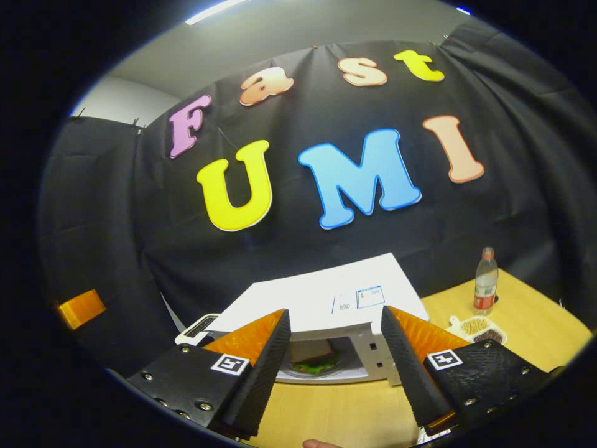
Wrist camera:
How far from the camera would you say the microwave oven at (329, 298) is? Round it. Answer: About 36 cm
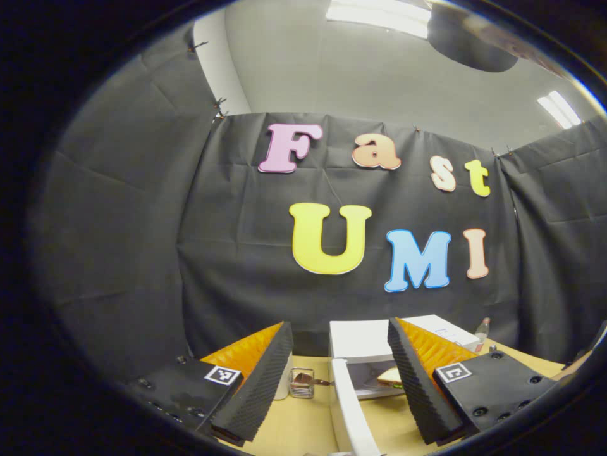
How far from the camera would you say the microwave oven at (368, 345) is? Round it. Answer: About 43 cm
